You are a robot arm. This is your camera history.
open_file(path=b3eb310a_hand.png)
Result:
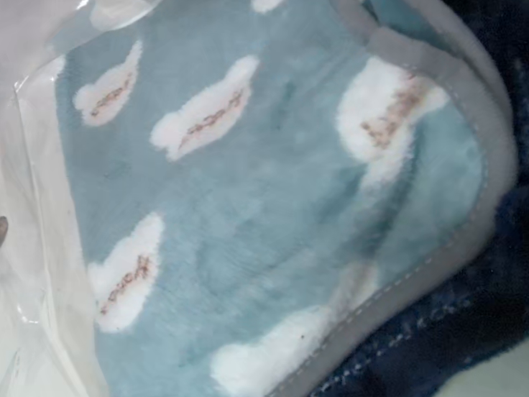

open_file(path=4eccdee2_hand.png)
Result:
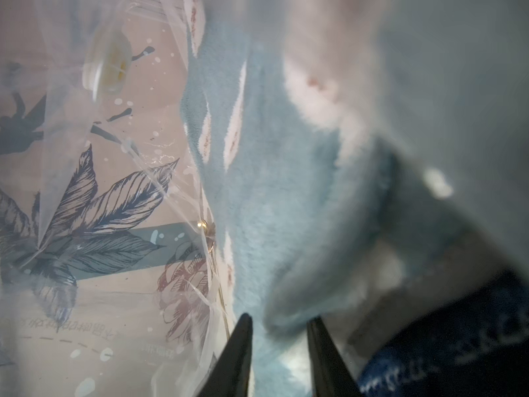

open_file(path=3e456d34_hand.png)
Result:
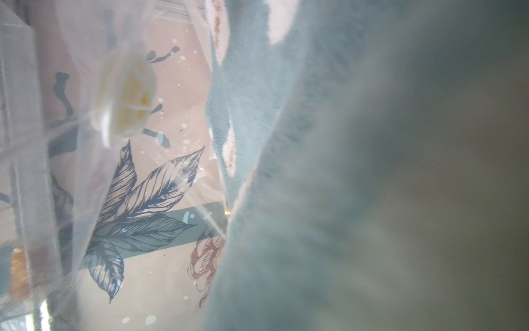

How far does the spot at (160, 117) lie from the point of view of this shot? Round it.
Its depth is about 45 centimetres.
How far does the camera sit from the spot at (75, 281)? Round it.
I'd estimate 39 centimetres.
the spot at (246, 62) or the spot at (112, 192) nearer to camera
It's the spot at (246, 62).
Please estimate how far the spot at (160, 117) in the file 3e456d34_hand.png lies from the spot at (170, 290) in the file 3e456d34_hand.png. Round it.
Best guess: 40 centimetres.
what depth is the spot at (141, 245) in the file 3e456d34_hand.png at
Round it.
44 centimetres, roughly.
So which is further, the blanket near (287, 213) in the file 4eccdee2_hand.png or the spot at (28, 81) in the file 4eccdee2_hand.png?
The spot at (28, 81) in the file 4eccdee2_hand.png lies farther out.
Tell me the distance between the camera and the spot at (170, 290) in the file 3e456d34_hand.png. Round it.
I'd estimate 46 centimetres.
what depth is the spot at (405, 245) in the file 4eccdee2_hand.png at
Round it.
I'd say 6 centimetres.
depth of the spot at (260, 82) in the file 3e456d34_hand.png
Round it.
Roughly 10 centimetres from the viewpoint.
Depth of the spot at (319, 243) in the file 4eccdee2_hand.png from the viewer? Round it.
8 centimetres from the camera.
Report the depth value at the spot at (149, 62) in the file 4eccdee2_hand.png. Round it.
The depth is 51 centimetres.
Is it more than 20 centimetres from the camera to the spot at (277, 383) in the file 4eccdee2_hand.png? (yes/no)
No
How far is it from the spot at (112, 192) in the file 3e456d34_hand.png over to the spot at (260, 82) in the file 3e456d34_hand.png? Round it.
Around 47 centimetres.
